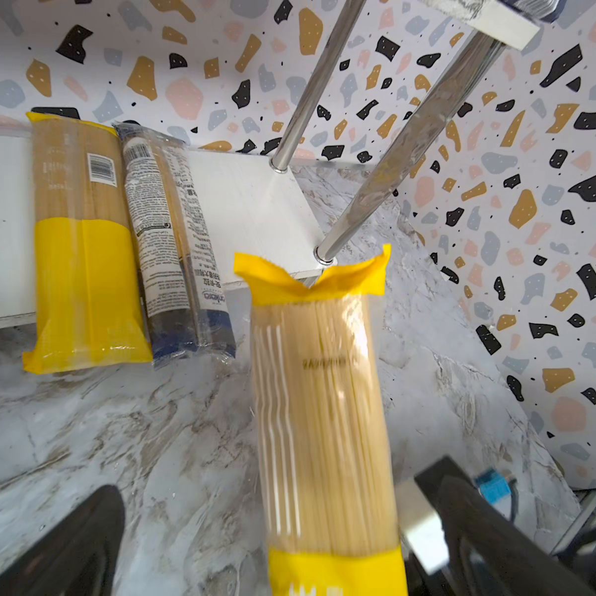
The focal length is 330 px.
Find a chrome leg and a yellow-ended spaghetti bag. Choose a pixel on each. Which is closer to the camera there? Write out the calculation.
Chrome leg: pixel (427, 122), depth ≈ 30.9 cm
Yellow-ended spaghetti bag: pixel (321, 425), depth ≈ 16.6 cm
Depths: 16.6 < 30.9
Closer to the camera: yellow-ended spaghetti bag
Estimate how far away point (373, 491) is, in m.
0.17
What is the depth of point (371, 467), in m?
0.17
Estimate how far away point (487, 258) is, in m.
0.68
